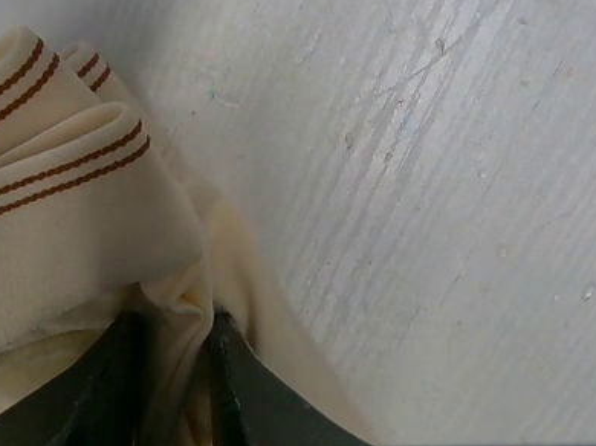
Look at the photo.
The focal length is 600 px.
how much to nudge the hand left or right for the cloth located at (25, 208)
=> Left by 26 mm
